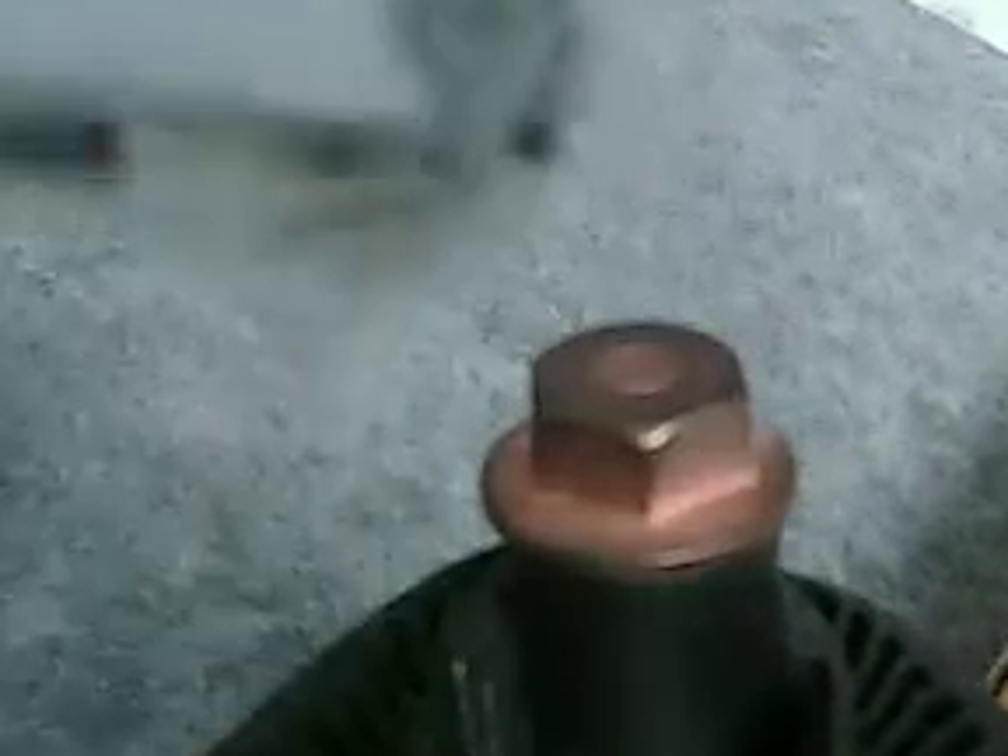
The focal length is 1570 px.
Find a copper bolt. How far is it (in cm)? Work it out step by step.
Position in the image: (642, 467)
Endpoints: (532, 416), (792, 488)
Span in the image = sqrt((792 - 532)**2 + (488 - 416)**2) = 270 px
Physical span ~ 1.8 cm
Depth = focal length * physical span / span in the image = 1570 * 1.8 / 270 = 10.5 cm
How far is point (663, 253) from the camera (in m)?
0.358
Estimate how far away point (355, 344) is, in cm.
30.4
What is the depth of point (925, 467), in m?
0.326
